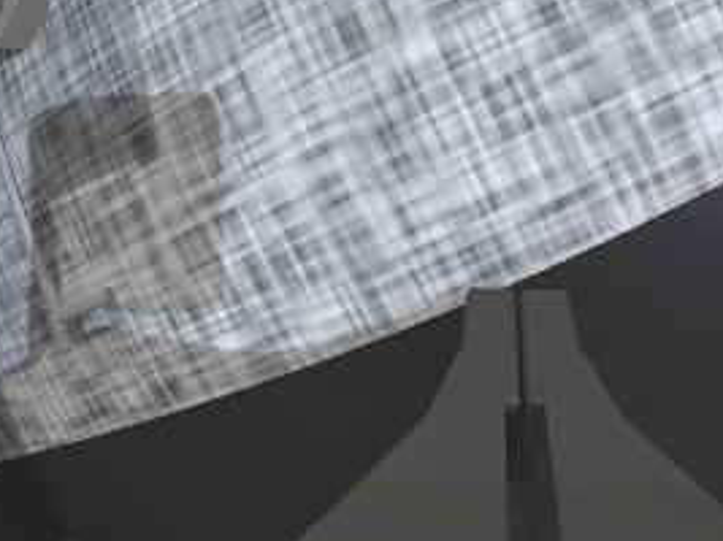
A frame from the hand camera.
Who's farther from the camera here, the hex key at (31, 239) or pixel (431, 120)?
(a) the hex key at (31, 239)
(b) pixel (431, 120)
(a)

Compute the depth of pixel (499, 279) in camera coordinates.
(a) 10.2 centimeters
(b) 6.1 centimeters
(a)

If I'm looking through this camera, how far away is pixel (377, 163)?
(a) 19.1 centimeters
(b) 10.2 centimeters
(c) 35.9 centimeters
(b)

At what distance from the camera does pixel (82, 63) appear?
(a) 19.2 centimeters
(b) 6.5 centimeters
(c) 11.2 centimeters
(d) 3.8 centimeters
(c)

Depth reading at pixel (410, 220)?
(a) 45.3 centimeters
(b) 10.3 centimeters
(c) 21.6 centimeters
(b)

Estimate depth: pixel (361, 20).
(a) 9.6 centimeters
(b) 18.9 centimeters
(a)

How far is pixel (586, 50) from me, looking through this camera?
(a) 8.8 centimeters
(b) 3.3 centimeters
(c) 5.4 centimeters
(a)

